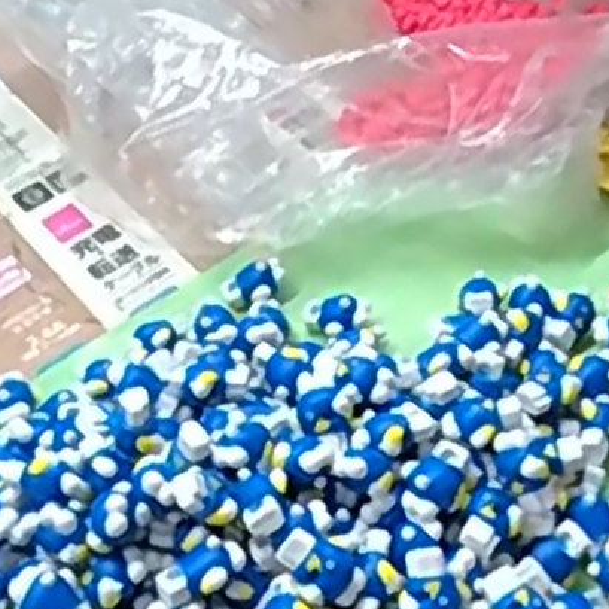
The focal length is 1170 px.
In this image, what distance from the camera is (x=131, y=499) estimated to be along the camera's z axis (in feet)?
0.990

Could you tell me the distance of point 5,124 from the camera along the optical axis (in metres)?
0.477

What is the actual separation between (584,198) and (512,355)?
0.073 metres

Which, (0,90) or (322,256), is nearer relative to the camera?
(322,256)

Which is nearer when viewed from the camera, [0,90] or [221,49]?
[221,49]

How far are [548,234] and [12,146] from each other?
215 mm

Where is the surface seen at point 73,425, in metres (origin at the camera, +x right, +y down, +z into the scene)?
(-0.067, 0.035, 0.343)

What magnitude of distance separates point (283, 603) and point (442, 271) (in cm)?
14.8

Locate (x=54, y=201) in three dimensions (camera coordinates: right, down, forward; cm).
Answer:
(-9.4, -3.9, 44.2)

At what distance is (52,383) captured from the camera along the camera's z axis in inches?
14.88

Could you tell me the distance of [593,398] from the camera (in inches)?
13.65

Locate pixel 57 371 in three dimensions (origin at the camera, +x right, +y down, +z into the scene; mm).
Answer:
(-80, 21, 384)

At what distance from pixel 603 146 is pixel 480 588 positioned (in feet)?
0.574

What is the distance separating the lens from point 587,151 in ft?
1.270

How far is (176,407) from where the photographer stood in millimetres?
343

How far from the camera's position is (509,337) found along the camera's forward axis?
35.6 cm

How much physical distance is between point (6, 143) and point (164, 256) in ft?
0.321

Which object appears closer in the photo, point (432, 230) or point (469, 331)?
point (469, 331)

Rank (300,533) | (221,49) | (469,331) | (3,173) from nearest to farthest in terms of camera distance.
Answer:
(300,533), (469,331), (221,49), (3,173)

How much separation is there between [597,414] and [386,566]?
8.3 centimetres

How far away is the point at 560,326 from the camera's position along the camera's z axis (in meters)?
0.364

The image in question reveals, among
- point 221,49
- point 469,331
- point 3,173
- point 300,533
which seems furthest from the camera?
point 3,173

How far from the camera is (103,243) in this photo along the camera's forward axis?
0.426m
